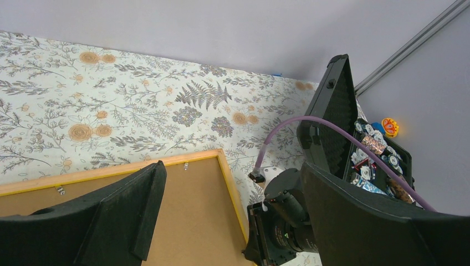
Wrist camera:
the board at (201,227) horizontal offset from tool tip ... 6.5 centimetres to the left
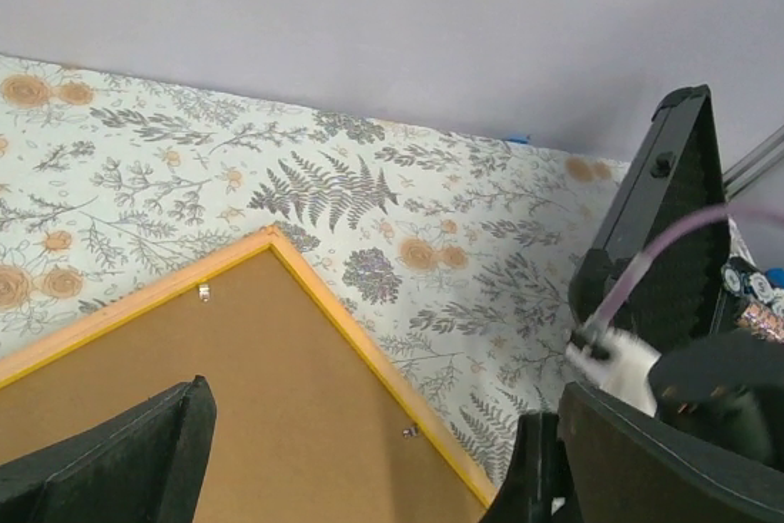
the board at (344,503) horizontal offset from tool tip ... 3.7 centimetres to the left
